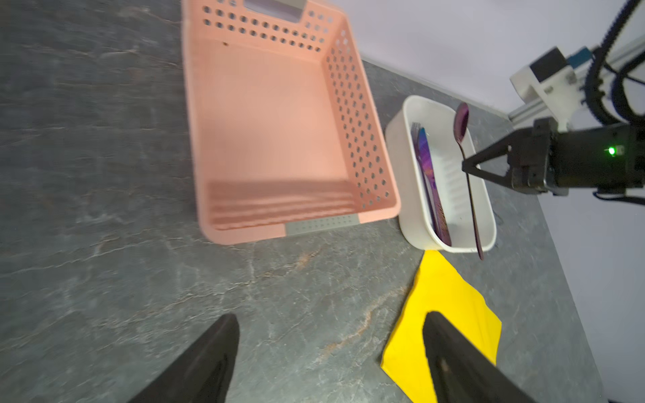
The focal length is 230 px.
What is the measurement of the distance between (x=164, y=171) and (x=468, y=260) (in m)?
0.494

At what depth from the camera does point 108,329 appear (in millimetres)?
195

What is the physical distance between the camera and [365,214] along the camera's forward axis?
242 millimetres

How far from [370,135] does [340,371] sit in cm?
27.4

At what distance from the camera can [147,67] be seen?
0.272 meters

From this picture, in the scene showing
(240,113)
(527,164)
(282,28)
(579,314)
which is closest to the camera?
(527,164)

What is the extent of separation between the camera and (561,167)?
226mm

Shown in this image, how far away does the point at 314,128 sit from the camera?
0.348 meters

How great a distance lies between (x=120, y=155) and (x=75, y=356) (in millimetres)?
169

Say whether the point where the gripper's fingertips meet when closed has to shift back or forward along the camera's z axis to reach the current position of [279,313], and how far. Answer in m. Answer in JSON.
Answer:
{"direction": "forward", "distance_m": 0.162}

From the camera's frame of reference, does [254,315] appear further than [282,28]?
No

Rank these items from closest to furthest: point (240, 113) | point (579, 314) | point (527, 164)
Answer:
point (527, 164) → point (240, 113) → point (579, 314)

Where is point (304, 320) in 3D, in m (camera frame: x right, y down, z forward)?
(-0.026, 0.134, 0.265)

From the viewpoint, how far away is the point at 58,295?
0.188 meters

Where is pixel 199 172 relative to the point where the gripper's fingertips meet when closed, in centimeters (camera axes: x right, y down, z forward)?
(-10.3, -7.1, 9.0)

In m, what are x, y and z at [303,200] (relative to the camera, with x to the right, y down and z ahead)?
(-0.032, 0.002, 0.306)

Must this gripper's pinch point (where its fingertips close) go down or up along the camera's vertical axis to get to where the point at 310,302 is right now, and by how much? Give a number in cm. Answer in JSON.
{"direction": "down", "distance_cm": 6.7}

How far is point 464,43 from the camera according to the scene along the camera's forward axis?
0.484 meters

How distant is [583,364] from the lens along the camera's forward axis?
0.485 m

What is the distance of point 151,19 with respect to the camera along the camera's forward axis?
291 mm

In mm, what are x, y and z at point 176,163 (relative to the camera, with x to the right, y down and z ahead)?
(-169, -37, 254)

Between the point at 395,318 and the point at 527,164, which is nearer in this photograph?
the point at 527,164

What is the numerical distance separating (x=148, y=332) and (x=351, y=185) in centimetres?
27.5

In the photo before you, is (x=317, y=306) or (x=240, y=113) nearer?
(x=317, y=306)

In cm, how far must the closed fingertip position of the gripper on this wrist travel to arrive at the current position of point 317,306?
19.6

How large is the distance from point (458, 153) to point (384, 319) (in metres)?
0.317

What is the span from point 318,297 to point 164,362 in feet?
0.520
